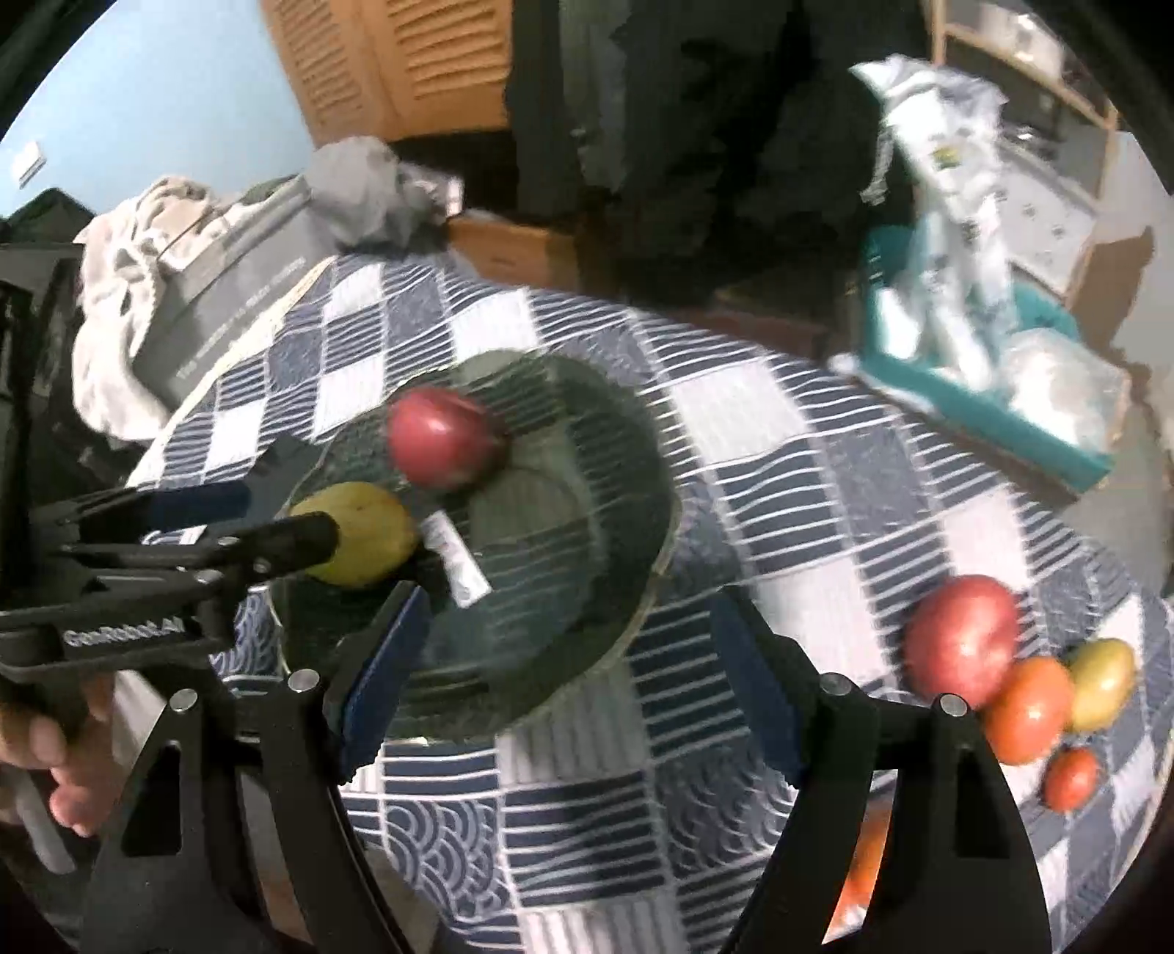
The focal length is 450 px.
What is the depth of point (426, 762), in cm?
19.7
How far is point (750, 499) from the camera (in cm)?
23.8
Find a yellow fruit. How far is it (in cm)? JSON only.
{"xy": [367, 544], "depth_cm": 23.5}
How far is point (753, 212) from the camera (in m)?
0.453
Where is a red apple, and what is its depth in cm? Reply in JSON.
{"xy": [441, 441], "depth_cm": 25.9}
